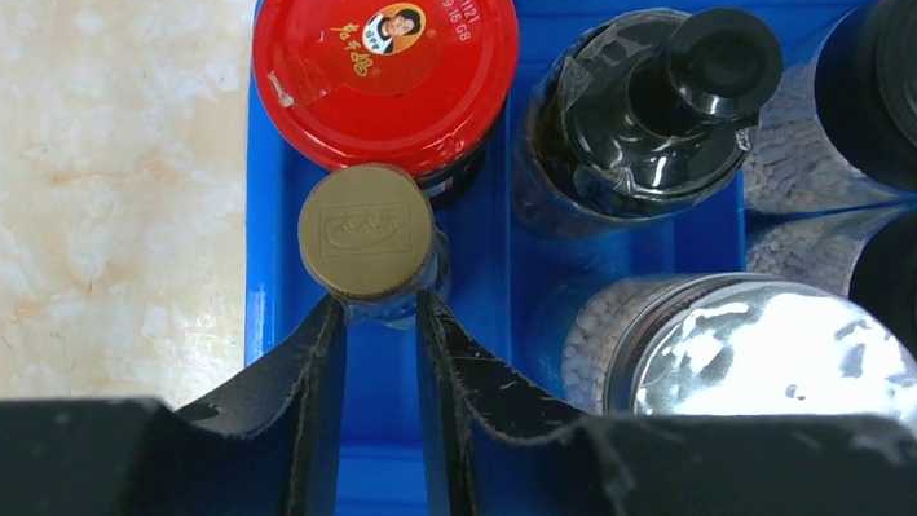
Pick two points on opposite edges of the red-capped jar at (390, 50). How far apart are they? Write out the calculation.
True span: about 6.3 cm
Endpoints: (261, 6), (507, 90)
Span in pixels = sqrt((507 - 261)^2 + (90 - 6)^2) = 260 px
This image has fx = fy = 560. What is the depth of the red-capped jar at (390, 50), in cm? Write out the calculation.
Depth = focal length * true span / span in pixels = 560 * 6.3 / 260 = 13.6 cm
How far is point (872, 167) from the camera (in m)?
0.16
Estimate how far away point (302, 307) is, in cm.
21.4
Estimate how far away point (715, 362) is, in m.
0.11
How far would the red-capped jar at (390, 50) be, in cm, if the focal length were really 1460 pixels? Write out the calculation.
Depth = focal length * true span / span in pixels = 1460 * 6.3 / 260 = 35.4 cm
